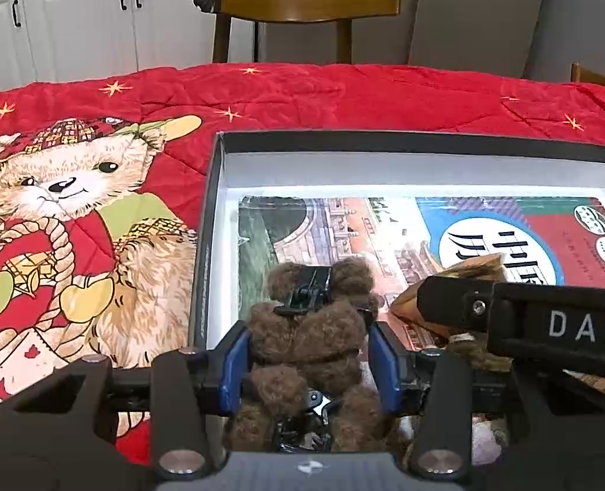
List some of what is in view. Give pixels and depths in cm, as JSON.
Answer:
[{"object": "red quilt", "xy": [20, 224], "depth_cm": 23.9}, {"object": "wooden chair", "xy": [307, 8], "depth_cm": 85.4}, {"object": "shallow black box", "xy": [418, 141], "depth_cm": 26.9}]

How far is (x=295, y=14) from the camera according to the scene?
86.0 cm

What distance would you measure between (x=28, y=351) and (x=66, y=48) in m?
1.66

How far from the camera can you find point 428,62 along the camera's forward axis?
1.29 metres

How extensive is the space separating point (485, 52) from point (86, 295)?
1.47 metres

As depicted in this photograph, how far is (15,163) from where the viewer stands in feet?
0.94

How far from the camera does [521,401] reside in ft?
0.25

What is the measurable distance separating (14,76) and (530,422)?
6.442 feet

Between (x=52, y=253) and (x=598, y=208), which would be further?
(x=598, y=208)

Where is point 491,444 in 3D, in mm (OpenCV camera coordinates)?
(72, 78, 145)

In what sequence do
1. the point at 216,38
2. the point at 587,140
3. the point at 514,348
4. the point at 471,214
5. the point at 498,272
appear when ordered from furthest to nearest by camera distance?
the point at 216,38 > the point at 587,140 > the point at 471,214 > the point at 498,272 > the point at 514,348

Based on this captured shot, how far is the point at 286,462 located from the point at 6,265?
230mm

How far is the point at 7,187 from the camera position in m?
0.27

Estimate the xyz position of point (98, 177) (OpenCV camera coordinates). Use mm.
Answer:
(-142, -46, 278)

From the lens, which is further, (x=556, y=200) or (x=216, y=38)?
(x=216, y=38)

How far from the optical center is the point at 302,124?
34.6 cm

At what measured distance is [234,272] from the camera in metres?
0.22

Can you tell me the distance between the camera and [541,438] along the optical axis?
61mm
